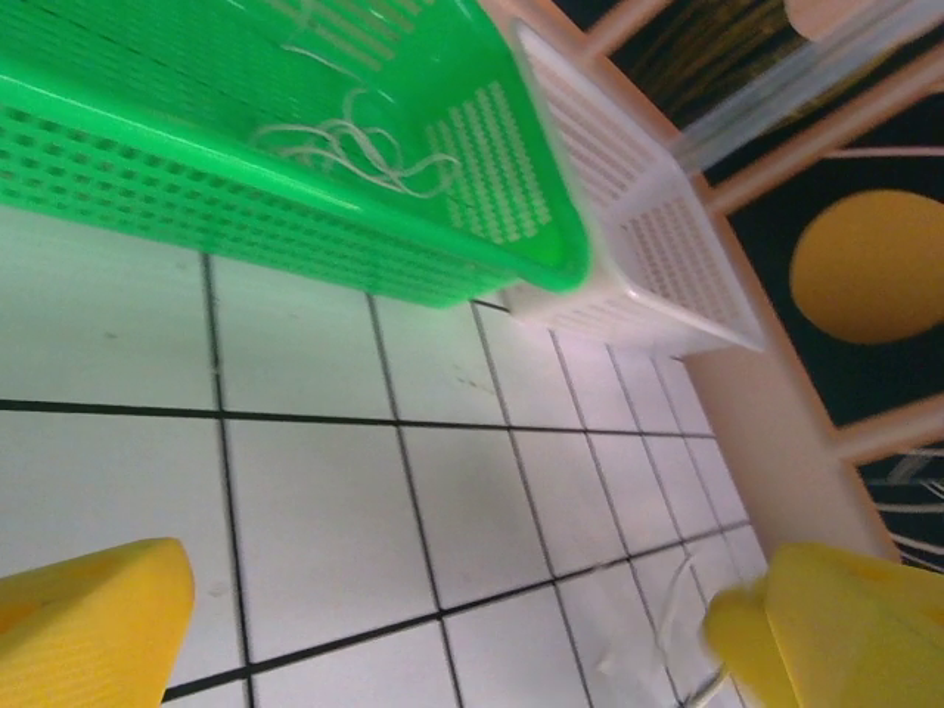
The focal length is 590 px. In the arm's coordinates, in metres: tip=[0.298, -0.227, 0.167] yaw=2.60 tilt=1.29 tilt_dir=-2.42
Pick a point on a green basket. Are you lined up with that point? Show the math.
Green basket: pixel (103, 73)
Going straight down, the gripper lands at: (107, 698)
Error right in the image ≈ -0.101 m
Error up in the image ≈ 0.246 m
Image right, in the arm's axes = (cos(yaw), sin(yaw)) = (cos(2.60), sin(2.60)) = (-0.857, 0.516)
Image up, in the arm's axes = (-sin(yaw), cos(yaw)) = (-0.516, -0.857)
Move = error right · image right + error up · image up = -0.101 · (-0.857, 0.516) + 0.246 · (-0.516, -0.857) = (-0.040, -0.263) m
New position = tip + move = (0.298, -0.227) + (-0.040, -0.263) = (0.258, -0.490) m
Length of the move = √((-0.040)² + (-0.263)²) = 0.266 m
Lined up (within 0.02 m)? 0.266 ≥ 0.02, so no
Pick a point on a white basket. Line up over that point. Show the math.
White basket: pixel (660, 309)
Going straight down, the gripper lands at: (107, 698)
Error right in the image ≈ 0.230 m
Error up in the image ≈ 0.252 m
Image right, in the arm's axes = (cos(yaw), sin(yaw)) = (cos(2.60), sin(2.60)) = (-0.857, 0.516)
Image up, in the arm's axes = (-sin(yaw), cos(yaw)) = (-0.516, -0.857)
Move = error right · image right + error up · image up = 0.230 · (-0.857, 0.516) + 0.252 · (-0.516, -0.857) = (-0.327, -0.097) m
New position = tip + move = (0.298, -0.227) + (-0.327, -0.097) = (-0.029, -0.324) m
Length of the move = √((-0.327)² + (-0.097)²) = 0.341 m
Lined up before moving (within 0.02 m)? 0.341 ≥ 0.02, so no
